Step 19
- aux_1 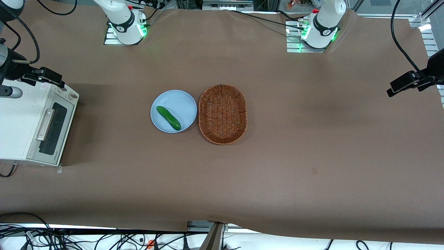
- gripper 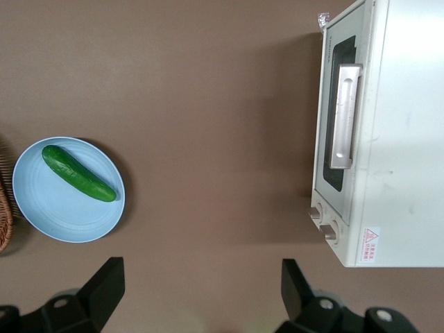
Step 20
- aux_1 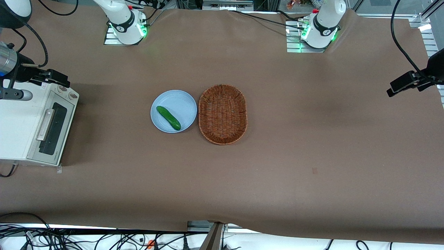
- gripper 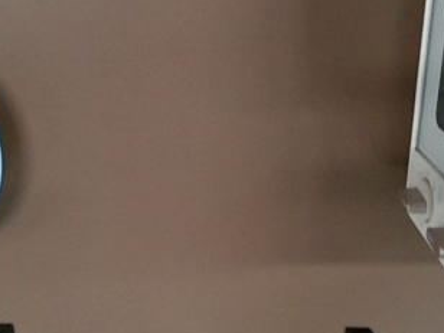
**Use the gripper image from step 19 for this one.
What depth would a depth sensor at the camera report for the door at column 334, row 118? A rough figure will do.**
I'd say 35 cm.

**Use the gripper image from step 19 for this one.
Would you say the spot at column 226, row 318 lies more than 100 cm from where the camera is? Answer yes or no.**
no

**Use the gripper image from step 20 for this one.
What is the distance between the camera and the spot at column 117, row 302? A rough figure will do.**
The camera is 60 cm from the spot at column 117, row 302.

